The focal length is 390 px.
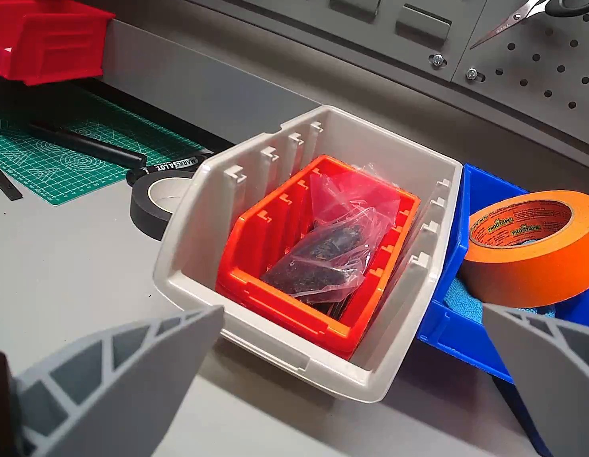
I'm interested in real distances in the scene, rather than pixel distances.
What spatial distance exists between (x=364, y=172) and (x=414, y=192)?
53 mm

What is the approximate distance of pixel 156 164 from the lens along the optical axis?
486 mm

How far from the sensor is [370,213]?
1.085ft

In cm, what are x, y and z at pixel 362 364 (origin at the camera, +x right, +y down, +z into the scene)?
(4.0, 8.5, 23.8)

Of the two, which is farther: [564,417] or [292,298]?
[292,298]

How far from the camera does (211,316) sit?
10.5 cm

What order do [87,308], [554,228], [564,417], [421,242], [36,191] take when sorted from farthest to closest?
[36,191] > [87,308] > [554,228] > [421,242] > [564,417]

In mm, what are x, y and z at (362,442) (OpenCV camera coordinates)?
(45, 152, 267)

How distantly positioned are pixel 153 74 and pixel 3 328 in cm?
31.6

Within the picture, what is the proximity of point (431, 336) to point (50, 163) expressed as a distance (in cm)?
44.6

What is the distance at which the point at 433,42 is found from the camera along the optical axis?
34.3 centimetres

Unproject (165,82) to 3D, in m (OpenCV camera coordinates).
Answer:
(-0.154, -0.169, 0.452)

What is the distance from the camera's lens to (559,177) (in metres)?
0.35

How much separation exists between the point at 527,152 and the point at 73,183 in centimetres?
48.2

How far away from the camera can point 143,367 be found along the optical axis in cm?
8.1

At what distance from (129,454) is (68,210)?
1.226 ft

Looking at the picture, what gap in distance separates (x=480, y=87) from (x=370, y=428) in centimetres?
31.6

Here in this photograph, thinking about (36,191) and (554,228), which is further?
(36,191)

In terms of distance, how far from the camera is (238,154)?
24.9 cm

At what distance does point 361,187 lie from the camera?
0.35 meters

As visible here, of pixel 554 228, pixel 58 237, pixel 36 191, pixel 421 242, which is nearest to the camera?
pixel 421 242

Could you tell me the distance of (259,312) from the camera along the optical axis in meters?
0.26

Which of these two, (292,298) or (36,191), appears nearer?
(292,298)
